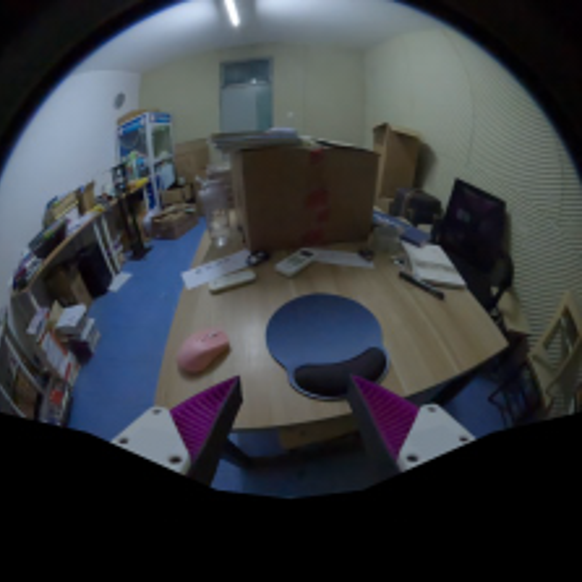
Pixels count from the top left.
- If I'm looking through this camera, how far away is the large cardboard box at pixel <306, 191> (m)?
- 0.594 meters
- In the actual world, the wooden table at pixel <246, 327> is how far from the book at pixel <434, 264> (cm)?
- 58.3 centimeters
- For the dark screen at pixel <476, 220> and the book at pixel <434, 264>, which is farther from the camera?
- the dark screen
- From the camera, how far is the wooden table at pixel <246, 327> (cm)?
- 45.1 centimeters
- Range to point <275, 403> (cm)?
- 32.6 centimeters
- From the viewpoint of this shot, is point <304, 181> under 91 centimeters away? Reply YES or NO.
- YES
